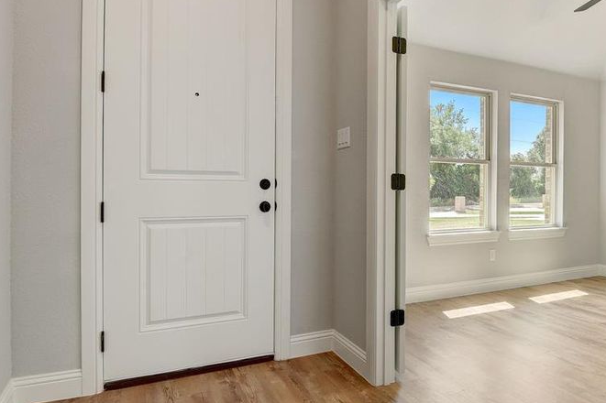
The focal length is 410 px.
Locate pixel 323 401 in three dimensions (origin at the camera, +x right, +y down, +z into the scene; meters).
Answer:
(0.10, 0.93, 1.89)

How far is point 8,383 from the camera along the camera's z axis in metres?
1.92

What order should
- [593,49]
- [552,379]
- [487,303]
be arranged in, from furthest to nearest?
[593,49] → [487,303] → [552,379]

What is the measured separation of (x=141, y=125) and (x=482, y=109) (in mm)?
3377

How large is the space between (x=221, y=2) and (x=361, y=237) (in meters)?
1.50

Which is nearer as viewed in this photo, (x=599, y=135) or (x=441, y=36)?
(x=441, y=36)

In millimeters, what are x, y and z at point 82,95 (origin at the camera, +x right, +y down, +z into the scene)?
(-1034, -504, 2034)

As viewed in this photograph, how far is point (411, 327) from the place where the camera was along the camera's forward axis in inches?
117

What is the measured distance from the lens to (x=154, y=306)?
219cm

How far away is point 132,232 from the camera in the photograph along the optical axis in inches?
84.3

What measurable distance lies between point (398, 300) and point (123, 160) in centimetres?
156

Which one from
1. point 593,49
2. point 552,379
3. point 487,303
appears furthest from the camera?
point 593,49

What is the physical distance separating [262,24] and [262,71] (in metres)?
0.27

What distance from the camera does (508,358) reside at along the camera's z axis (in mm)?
2364

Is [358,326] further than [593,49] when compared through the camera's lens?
No

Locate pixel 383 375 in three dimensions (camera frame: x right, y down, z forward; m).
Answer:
(0.41, 0.88, 2.04)

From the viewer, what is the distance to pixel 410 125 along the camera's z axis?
3.67 meters

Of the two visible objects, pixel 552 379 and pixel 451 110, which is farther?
pixel 451 110

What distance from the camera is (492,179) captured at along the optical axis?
4096 mm

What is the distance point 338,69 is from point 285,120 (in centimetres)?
46

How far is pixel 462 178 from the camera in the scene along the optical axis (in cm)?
402

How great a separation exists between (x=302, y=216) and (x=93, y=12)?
4.81 ft

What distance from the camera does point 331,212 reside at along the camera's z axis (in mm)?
2526
